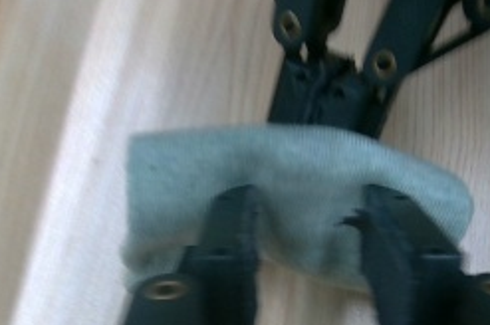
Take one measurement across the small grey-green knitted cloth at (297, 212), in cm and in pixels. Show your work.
Actual size: about 3.3 cm
Edges: (297, 268), (298, 127)
Apparent size = sqrt((298 - 297)^2 + (268 - 127)^2) = 141 px
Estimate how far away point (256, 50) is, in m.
0.164
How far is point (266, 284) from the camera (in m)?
0.140
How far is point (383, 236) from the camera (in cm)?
8.2
